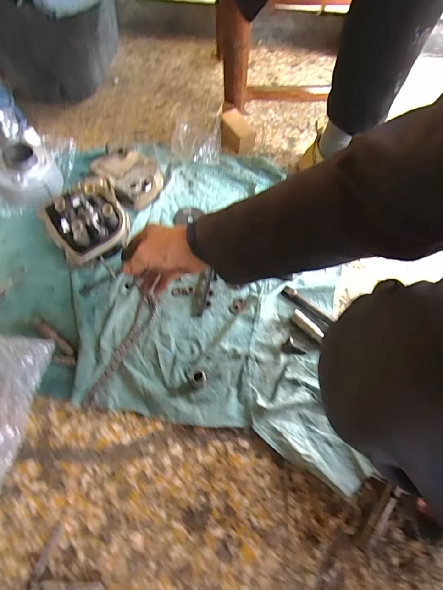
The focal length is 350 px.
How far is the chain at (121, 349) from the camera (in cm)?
54.9
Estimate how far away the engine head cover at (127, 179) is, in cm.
67.5
